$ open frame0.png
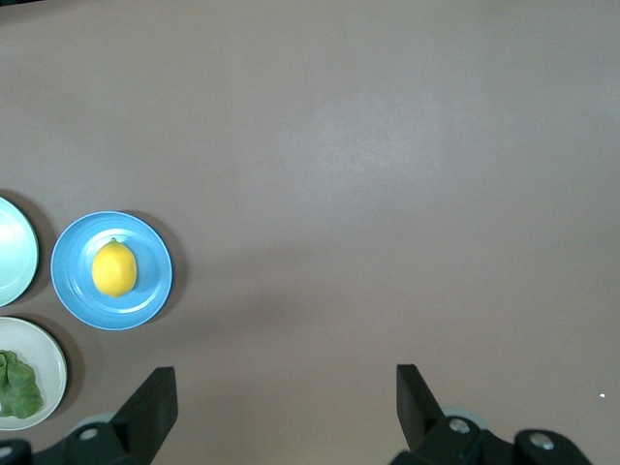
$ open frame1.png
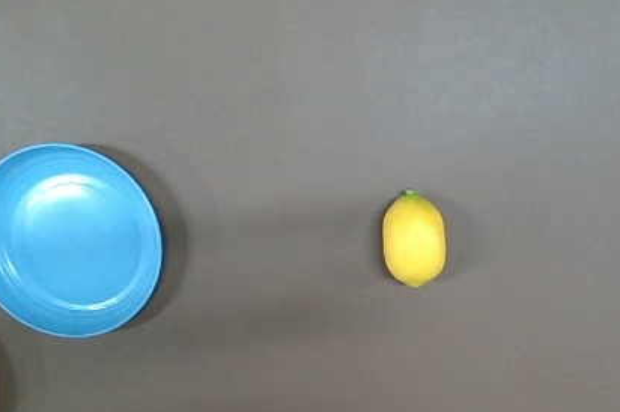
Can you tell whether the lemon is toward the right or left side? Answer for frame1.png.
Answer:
right
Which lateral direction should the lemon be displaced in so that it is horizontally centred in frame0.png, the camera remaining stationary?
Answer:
right
